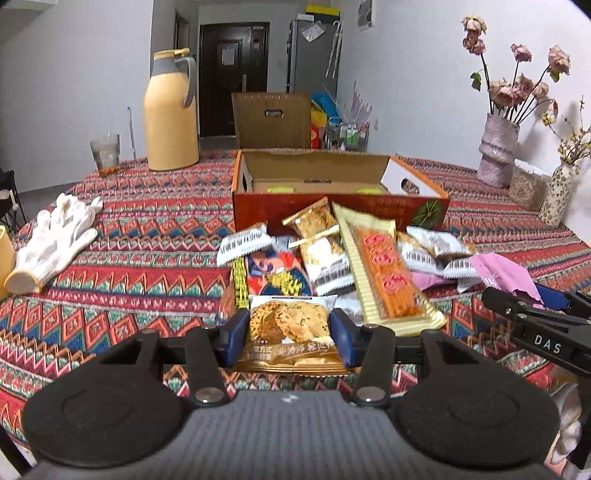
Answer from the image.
Question: In this image, which is closer: the gold cracker packet at (290, 334) or pixel (429, 148)?
Answer: the gold cracker packet at (290, 334)

Question: Does this frame include the yellow thermos?
Answer: yes

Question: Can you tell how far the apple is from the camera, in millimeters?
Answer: This photo doesn't show any apple.

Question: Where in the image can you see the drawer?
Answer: This photo doesn't show any drawer.

Question: For this photo, is pixel (102, 244) or pixel (359, 183) closer to the camera?
Answer: pixel (102, 244)

Question: What's the camera depth reading for pixel (348, 211), in millimeters?
Answer: 339 mm

Question: Point to an open orange cardboard box.
Answer: (340, 185)

